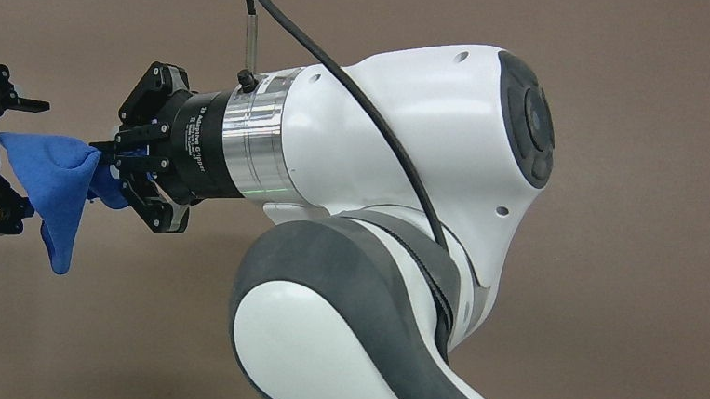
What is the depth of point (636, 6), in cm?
88.2
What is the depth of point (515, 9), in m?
0.882
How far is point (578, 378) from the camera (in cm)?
84.3
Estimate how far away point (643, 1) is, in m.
0.884
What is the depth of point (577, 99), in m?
0.876
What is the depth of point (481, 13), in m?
0.884
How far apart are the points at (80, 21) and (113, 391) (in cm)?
51.0
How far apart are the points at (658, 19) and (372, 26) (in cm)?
39.8
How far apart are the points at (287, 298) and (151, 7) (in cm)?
72.3
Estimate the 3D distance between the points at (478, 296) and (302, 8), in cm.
66.3
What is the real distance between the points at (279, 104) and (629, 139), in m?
0.696
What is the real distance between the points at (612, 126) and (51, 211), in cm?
75.4
